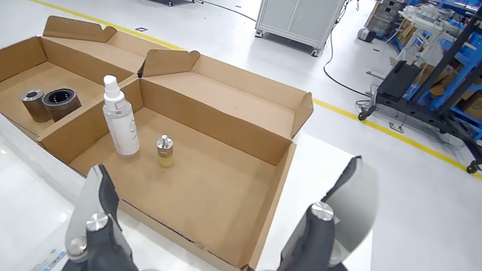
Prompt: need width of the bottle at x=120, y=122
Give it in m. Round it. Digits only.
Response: 0.04

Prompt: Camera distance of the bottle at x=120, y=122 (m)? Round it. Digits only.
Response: 0.30

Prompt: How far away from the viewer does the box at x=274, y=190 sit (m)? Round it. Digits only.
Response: 0.28

